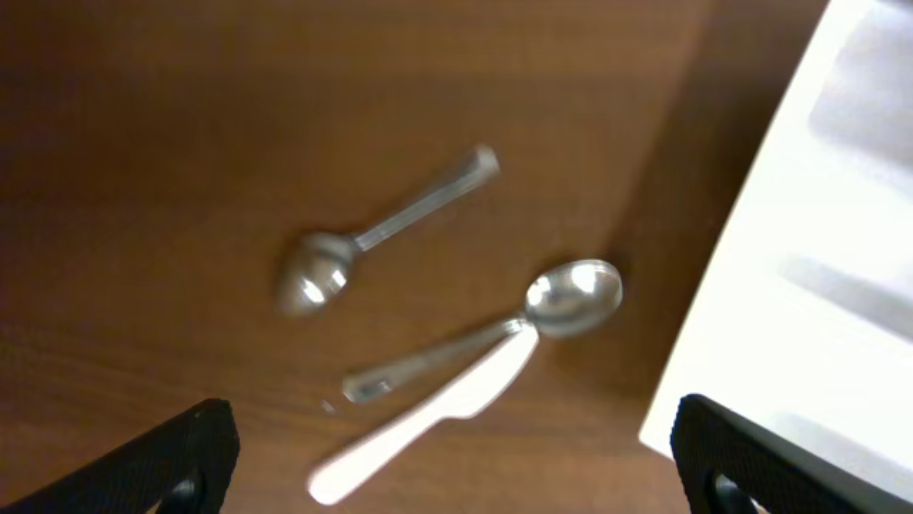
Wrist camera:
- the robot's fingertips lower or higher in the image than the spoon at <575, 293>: Lower
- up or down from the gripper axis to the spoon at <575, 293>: Down
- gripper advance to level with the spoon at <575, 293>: 20.1 centimeters
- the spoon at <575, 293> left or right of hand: Right
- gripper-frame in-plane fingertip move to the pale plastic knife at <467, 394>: 0.6 centimeters right / 14.1 centimeters down
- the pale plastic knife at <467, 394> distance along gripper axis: 16.2 centimeters
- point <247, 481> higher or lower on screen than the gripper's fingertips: Lower
